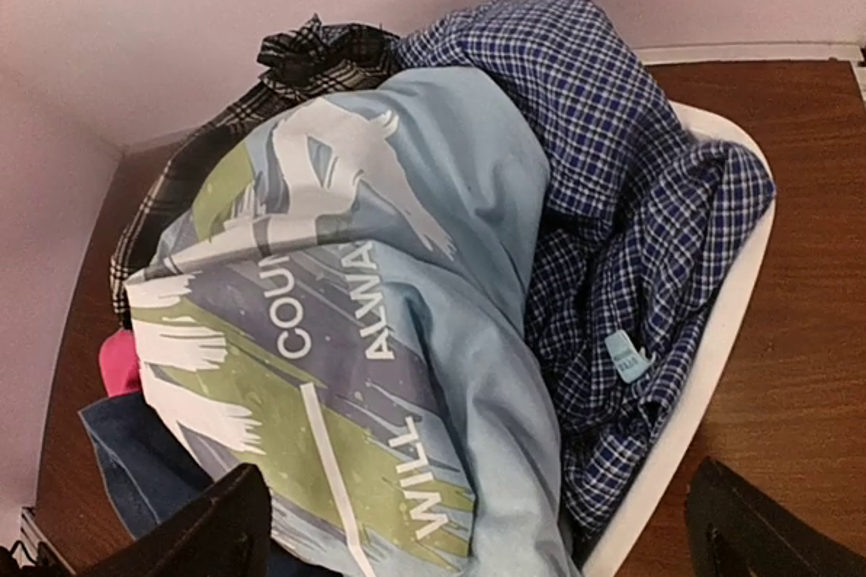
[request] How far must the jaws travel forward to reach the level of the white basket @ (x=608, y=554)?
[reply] Still 0.019 metres.
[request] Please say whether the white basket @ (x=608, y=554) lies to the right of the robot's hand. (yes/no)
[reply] Yes.
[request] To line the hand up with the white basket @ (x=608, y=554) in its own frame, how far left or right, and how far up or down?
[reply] It's 0.043 metres to the right and 0.061 metres down in the gripper's frame.
